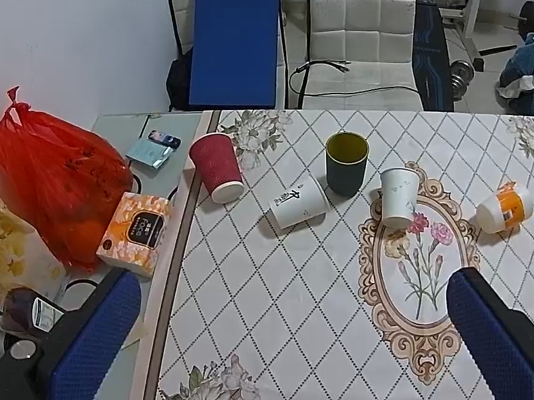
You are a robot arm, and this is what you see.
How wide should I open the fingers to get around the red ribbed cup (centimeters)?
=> 7.2 cm
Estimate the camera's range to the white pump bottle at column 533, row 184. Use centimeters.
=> This photo doesn't show any white pump bottle.
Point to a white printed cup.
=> column 298, row 202
